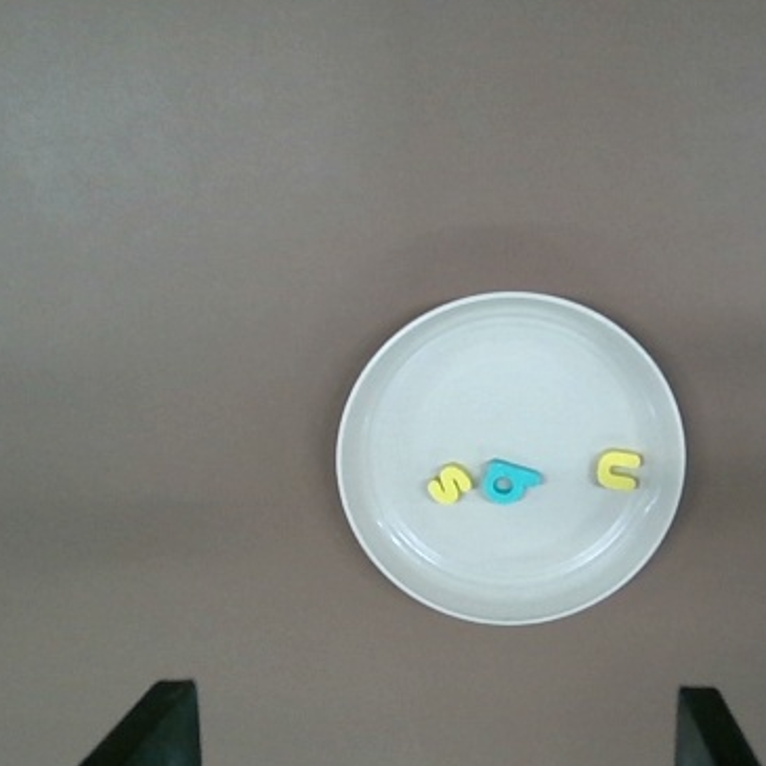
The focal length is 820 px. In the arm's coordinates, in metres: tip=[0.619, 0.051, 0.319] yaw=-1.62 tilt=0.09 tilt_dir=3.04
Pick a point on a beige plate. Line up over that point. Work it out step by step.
Beige plate: at (494, 362)
Spot straight below the gripper: (476, 399)
Error right in the image: about 0.010 m
Error up in the image: about 0.022 m
Image right, in the arm's axes = (cos(yaw), sin(yaw)) = (cos(-1.62), sin(-1.62)) = (-0.049, -0.999)
Image up, in the arm's axes = (-sin(yaw), cos(yaw)) = (0.999, -0.049)
Move = error right * image right + error up * image up = 0.010 * (-0.049, -0.999) + 0.022 * (0.999, -0.049) = (0.021, -0.011) m
Goal = tip + move = (0.619, 0.051) + (0.021, -0.011) = (0.640, 0.040) m
Distance to move = sqrt(0.021^2 + (-0.011)^2) = 0.024 m
Lined up to begin with (within 0.02 m)? 0.024 >= 0.02, so no
